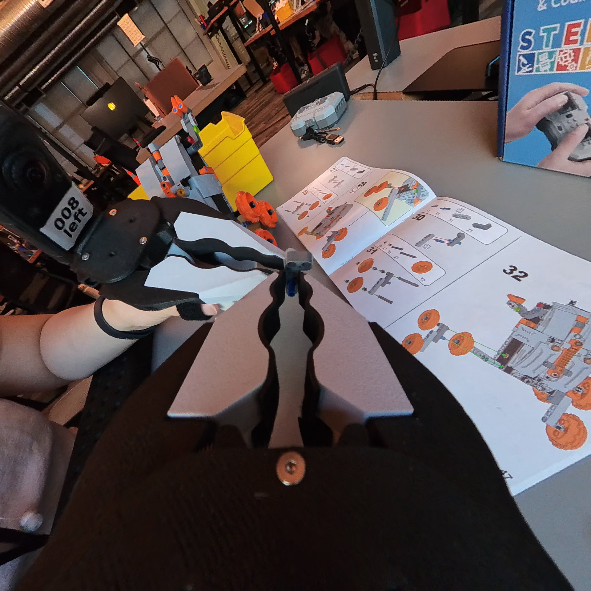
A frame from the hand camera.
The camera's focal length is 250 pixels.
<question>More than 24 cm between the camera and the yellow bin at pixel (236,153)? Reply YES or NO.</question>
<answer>YES</answer>
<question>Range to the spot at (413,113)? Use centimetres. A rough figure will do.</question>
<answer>I'd estimate 33 cm.</answer>
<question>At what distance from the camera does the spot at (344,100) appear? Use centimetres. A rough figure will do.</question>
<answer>Around 44 cm.</answer>
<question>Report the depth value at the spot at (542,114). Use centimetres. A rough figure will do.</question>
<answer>About 17 cm from the camera.</answer>
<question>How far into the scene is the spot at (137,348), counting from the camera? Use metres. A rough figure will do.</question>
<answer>0.33 m.</answer>
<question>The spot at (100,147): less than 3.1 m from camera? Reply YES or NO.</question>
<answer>YES</answer>
